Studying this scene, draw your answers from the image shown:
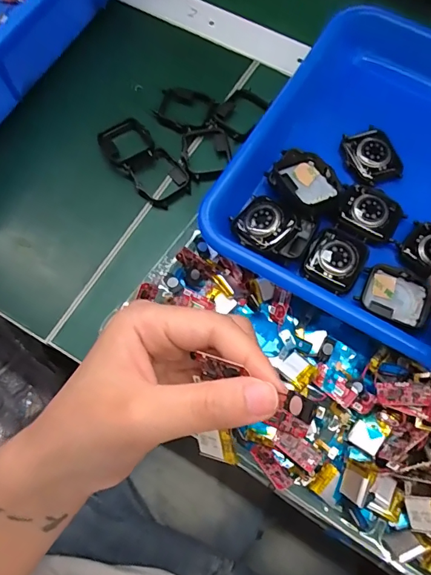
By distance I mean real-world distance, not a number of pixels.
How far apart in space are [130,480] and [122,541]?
4.8 cm

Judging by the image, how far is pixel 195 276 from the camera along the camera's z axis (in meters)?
0.295

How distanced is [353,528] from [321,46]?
0.332 metres

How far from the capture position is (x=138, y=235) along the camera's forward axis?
32.6cm

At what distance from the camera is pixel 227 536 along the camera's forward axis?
38.5cm

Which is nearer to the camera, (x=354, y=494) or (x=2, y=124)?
(x=354, y=494)

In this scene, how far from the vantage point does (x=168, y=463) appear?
387mm

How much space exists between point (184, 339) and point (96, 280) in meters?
0.155

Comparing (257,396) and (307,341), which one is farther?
(307,341)

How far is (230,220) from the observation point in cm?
30.1

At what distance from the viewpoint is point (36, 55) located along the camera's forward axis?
0.350 meters

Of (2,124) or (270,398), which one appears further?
(2,124)

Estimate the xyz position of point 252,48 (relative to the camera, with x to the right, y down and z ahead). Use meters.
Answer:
(0.033, -0.213, 0.386)

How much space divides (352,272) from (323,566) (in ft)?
1.028

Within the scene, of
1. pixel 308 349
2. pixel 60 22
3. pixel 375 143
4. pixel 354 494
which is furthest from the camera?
pixel 60 22

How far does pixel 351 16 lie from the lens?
33.1 centimetres

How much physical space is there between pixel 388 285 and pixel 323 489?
136 mm

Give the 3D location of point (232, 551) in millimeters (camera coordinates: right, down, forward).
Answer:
(15, 235, 385)

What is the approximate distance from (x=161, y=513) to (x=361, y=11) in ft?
1.447

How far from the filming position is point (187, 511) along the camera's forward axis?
0.380m

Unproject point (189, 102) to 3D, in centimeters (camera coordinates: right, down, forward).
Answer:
(-2.1, -15.1, 35.2)

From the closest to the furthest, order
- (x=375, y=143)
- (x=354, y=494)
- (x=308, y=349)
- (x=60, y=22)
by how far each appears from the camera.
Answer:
(x=354, y=494) < (x=308, y=349) < (x=375, y=143) < (x=60, y=22)

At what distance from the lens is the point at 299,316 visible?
0.294m
